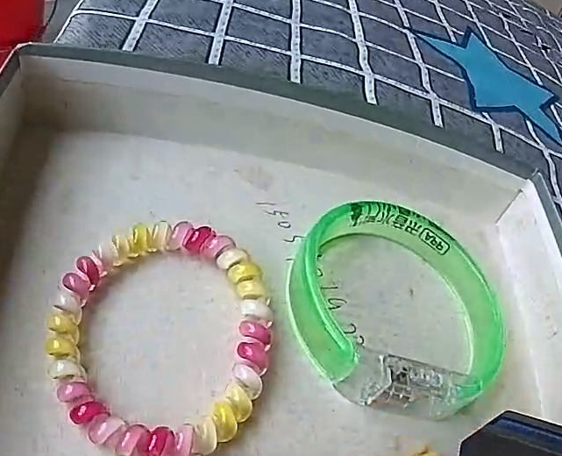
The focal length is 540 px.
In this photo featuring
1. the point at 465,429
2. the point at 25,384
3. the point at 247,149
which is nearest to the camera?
the point at 25,384

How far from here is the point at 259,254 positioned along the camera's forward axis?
6.94 inches

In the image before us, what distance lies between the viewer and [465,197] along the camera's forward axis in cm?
22.7

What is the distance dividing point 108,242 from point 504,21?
44.6cm

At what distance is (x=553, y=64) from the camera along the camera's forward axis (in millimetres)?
434

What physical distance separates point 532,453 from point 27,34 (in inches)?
41.38

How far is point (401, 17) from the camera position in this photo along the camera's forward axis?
14.30 inches

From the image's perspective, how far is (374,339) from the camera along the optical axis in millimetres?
170

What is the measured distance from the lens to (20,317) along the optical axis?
13.7 centimetres

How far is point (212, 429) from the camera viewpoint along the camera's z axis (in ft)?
0.427

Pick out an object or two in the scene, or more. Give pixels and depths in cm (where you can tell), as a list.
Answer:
- shallow white tray [30,148]: 17.6 cm
- blue checked cloth [345,8]: 34.1 cm
- pink-yellow coil bracelet [82,297]
- green plastic bangle [477,306]

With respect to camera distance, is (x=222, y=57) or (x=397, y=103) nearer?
(x=222, y=57)

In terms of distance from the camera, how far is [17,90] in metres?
0.166

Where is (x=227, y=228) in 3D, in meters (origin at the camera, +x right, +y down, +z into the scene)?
(-0.018, 0.000, 0.179)

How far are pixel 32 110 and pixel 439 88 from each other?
0.742ft

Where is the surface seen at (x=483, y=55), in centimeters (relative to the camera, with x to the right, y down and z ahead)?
(15.3, -13.6, 37.5)

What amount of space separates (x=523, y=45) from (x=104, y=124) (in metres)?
0.395
